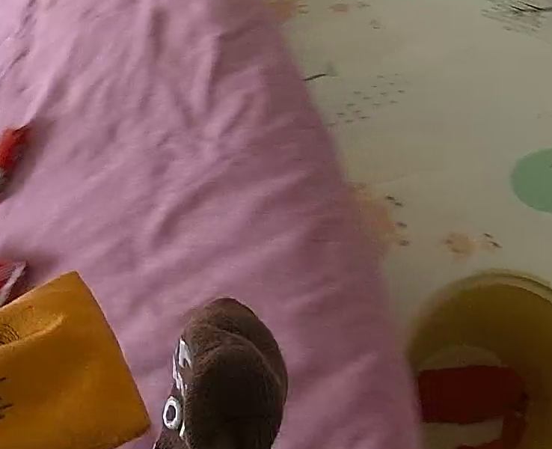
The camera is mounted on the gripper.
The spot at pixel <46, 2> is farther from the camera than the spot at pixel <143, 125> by 23.3 cm.
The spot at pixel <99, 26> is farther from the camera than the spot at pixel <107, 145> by 11.4 cm.
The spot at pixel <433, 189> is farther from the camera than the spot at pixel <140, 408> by 72.9 cm.
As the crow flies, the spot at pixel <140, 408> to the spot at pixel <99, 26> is 53.5 cm.
